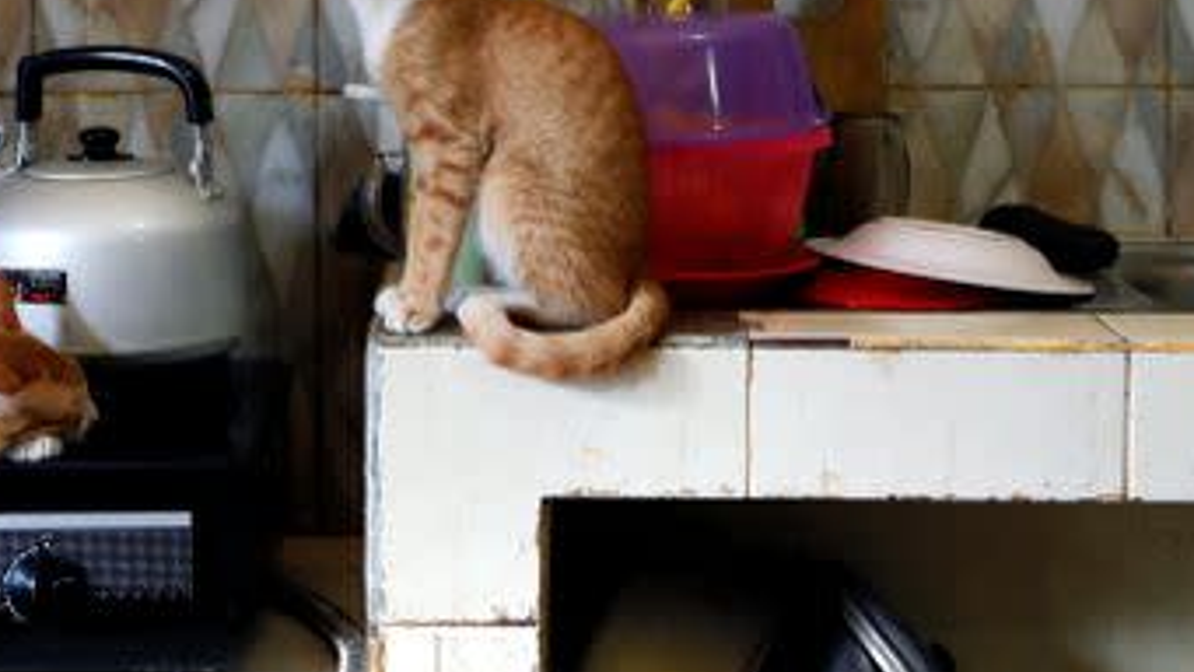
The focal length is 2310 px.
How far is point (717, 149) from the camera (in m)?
2.020
